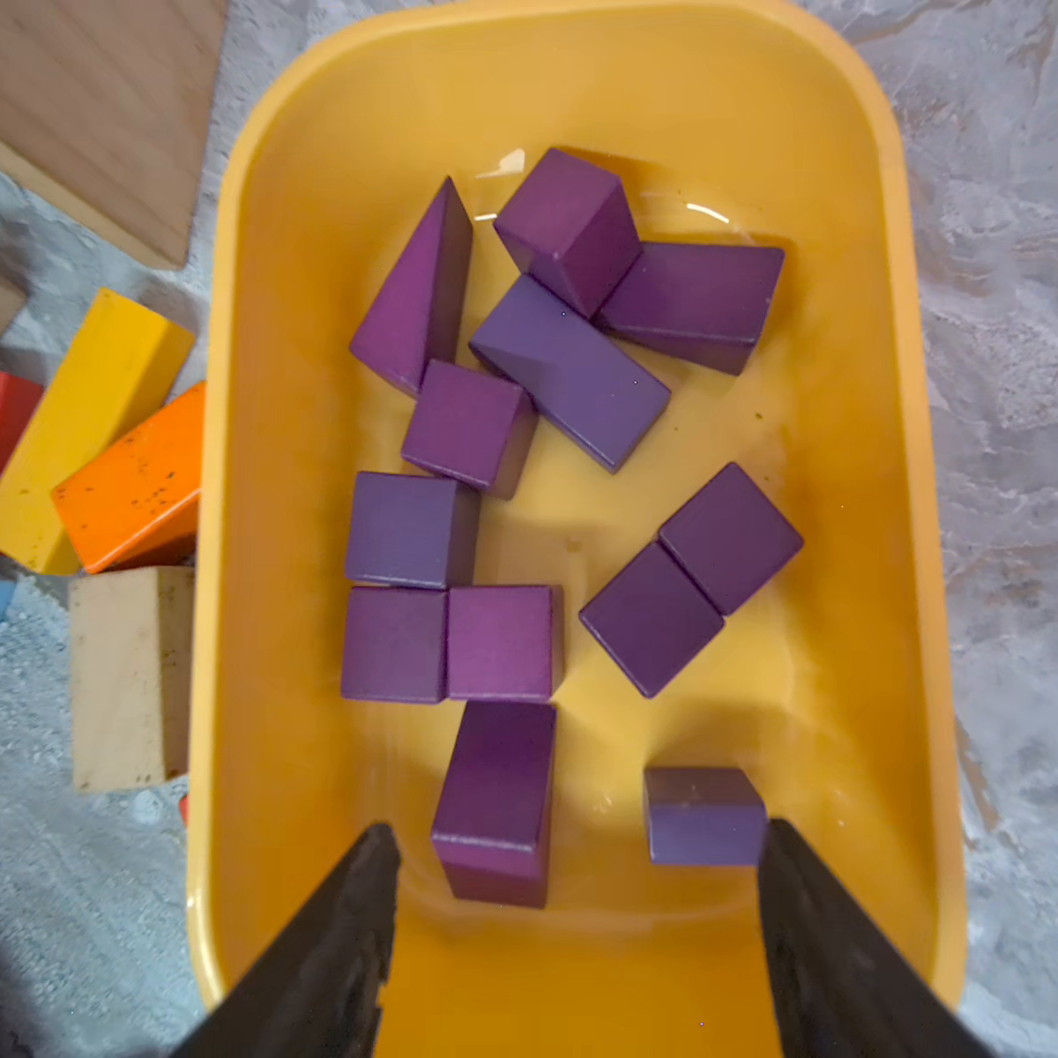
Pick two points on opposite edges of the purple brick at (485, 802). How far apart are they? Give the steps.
Actual size ≈ 3.1 cm
Opposite edges: (439, 800), (551, 806)
Size in the image = √((551 - 439)² + (806 - 800)²) = 112 px
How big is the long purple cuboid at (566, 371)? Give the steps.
Actual size ≈ 6.1 cm
Opposite edges: (492, 311), (644, 434)
Size in the image = √((644 - 492)² + (434 - 311)²) = 196 px
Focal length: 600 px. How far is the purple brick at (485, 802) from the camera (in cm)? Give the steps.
Distance from the camera = focal length · actual size / size in the image = 600 · 3.1 / 112 = 16.6 cm
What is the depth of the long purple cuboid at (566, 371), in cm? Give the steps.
Distance from the camera = focal length · actual size / size in the image = 600 · 6.1 / 196 = 18.7 cm
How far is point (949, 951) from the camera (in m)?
0.116
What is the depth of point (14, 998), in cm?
19.8
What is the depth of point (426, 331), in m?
0.177
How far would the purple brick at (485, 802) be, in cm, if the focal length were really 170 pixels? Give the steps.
Distance from the camera = focal length · actual size / size in the image = 170 · 3.1 / 112 = 4.7 cm
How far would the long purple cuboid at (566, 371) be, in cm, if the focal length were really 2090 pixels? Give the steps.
Distance from the camera = focal length · actual size / size in the image = 2090 · 6.1 / 196 = 65.0 cm
